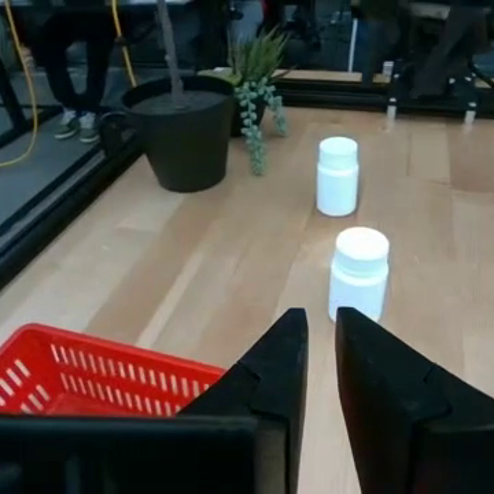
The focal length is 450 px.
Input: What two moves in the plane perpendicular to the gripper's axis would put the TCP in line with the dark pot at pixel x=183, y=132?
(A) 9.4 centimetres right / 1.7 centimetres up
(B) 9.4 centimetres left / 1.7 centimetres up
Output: (B) 9.4 centimetres left / 1.7 centimetres up
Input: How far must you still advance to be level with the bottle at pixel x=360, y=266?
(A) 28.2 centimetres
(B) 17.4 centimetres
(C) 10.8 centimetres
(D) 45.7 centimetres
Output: (B) 17.4 centimetres
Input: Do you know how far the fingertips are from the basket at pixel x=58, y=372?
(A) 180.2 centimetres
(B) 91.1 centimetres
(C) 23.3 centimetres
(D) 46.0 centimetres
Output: (C) 23.3 centimetres
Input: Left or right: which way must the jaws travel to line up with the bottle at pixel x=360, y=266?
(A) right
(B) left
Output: (A) right
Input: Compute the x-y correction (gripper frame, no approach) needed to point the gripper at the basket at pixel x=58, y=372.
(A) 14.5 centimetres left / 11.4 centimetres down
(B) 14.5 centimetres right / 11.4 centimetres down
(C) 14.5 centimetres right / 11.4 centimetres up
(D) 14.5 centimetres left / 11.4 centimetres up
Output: (A) 14.5 centimetres left / 11.4 centimetres down
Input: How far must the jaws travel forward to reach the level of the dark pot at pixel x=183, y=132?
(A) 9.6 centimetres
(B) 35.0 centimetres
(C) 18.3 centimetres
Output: (B) 35.0 centimetres
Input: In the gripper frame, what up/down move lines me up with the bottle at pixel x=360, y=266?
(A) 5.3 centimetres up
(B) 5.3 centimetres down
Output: (B) 5.3 centimetres down
